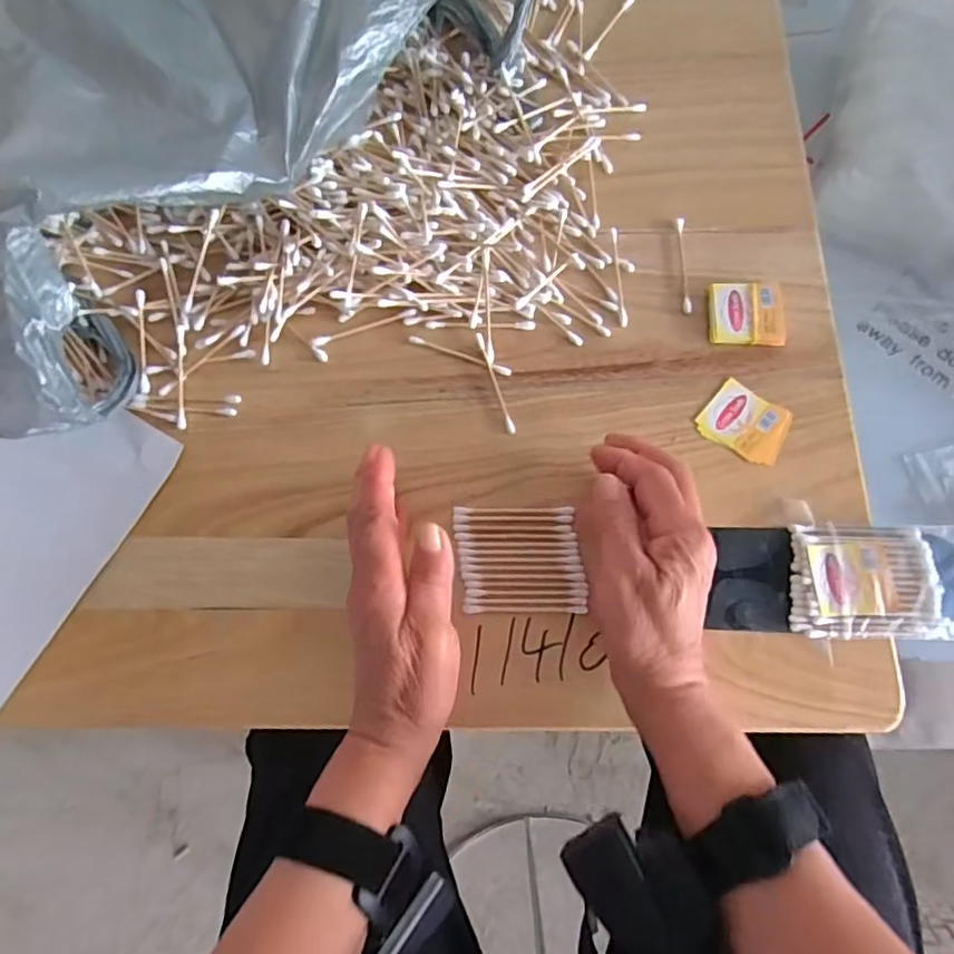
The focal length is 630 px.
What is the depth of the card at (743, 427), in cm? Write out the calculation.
Endpoints: (699, 410), (777, 457)
True size ≈ 5.7 cm
Apparent size = √((777 − 699)² + (457 − 410)²) = 91 px
Depth = focal length × true size / apparent size = 630 × 5.7 / 91 = 39.5 cm
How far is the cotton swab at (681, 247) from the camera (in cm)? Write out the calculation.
Endpoints: (678, 217), (687, 316)
True size ≈ 6.6 cm
Apparent size = √((687 − 678)² + (316 − 217)²) = 99 px
Depth = focal length × true size / apparent size = 630 × 6.6 / 99 = 42.0 cm
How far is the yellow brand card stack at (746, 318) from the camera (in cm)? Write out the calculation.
Endpoints: (707, 315), (784, 315)
True size ≈ 5.0 cm
Apparent size = 784 − 707 = 77 px
Depth = focal length × true size / apparent size = 630 × 5.0 / 77 = 40.9 cm
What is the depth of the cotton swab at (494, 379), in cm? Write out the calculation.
Endpoints: (480, 332), (513, 434)
True size ≈ 6.9 cm
Apparent size = √((513 − 480)² + (434 − 332)²) = 107 px
Depth = focal length × true size / apparent size = 630 × 6.9 / 107 = 40.6 cm
